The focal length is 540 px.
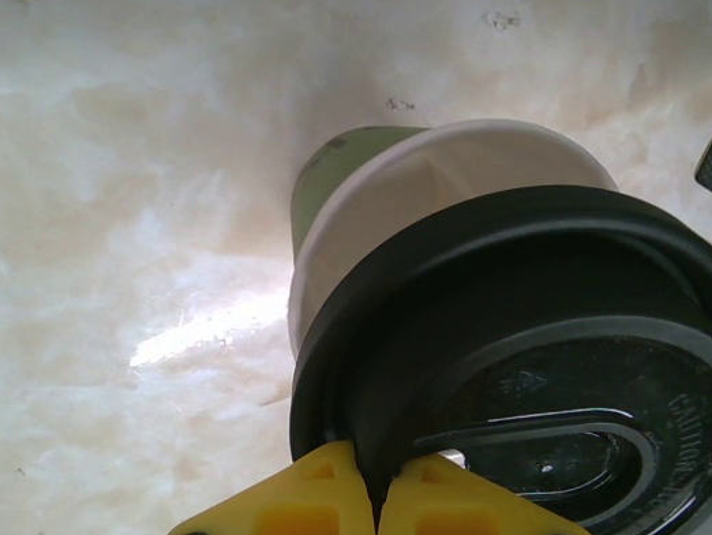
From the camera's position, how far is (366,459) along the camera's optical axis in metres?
0.079

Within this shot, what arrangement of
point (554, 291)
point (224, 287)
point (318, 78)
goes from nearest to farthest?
1. point (554, 291)
2. point (318, 78)
3. point (224, 287)

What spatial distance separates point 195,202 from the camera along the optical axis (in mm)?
213

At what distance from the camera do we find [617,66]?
23.2cm

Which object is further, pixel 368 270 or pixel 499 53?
pixel 499 53

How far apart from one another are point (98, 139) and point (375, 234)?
135mm

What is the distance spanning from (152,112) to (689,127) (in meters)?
0.240

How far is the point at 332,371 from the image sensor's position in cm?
9.0

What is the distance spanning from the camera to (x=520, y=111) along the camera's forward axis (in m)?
0.230

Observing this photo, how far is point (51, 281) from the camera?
211 mm

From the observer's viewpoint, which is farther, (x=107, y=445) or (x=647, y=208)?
(x=107, y=445)

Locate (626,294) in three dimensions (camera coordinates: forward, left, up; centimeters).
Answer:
(7.5, -3.9, -0.4)

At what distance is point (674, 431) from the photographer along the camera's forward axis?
88mm

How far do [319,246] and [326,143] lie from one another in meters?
0.110

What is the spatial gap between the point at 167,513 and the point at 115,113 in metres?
0.187

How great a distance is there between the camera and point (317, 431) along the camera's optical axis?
0.315 feet

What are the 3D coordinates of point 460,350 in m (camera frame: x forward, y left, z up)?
(0.072, -0.014, -0.011)

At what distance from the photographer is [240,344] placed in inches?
9.39

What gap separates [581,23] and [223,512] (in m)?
0.232

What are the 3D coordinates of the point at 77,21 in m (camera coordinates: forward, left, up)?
(0.184, 0.094, 0.083)

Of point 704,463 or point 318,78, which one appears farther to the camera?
point 318,78

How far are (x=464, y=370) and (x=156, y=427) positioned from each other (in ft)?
0.685

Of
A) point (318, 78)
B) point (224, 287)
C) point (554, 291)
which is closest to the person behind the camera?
point (554, 291)
